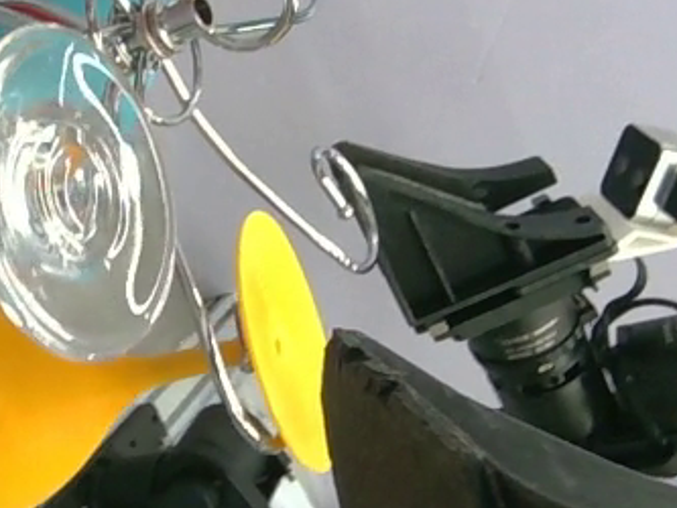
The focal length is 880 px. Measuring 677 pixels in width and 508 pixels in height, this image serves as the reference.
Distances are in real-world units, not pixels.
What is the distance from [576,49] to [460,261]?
1.267ft

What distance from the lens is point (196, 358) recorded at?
26.0cm

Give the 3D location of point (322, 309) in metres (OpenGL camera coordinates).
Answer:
(-0.020, -0.056, -0.912)

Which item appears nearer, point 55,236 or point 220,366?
point 55,236

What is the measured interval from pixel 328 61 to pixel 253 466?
0.38m

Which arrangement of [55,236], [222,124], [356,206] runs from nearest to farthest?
1. [55,236]
2. [356,206]
3. [222,124]

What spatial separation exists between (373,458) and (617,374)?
0.39 metres

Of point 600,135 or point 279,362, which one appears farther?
point 600,135

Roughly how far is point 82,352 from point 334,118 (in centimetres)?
67.8

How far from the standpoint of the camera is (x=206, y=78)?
0.84m

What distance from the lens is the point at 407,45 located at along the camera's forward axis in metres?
0.79

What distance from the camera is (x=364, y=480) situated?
0.408 ft

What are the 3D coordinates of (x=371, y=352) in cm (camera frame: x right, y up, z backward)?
(0.4, -1.4, -12.9)

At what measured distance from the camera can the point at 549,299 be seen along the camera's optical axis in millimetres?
442

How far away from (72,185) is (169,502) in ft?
1.51

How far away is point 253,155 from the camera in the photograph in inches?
33.94

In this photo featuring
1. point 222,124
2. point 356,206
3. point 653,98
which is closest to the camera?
point 356,206

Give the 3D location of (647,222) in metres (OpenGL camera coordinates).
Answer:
(0.142, 0.015, -0.460)

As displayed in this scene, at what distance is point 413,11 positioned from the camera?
78.1 cm

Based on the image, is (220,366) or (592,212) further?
(592,212)

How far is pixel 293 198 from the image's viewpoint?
86.6 cm

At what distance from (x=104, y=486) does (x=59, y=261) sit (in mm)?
514

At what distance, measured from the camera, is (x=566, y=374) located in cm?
47.3
